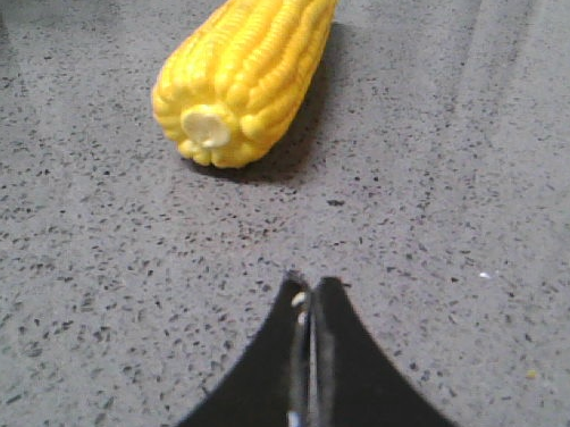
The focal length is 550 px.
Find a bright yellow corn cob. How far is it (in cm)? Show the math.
Position in the image: (249, 58)
Endpoints: (211, 16), (301, 106)
Size in pixels = sqrt((301 - 211)^2 + (106 - 16)^2) = 127 px
Physical size: about 5.0 cm
Distance = focal length * physical size / size in pixels = 550 * 5.0 / 127 = 21.7 cm
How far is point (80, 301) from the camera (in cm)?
16.3
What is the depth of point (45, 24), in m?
0.304
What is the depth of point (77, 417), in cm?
13.6
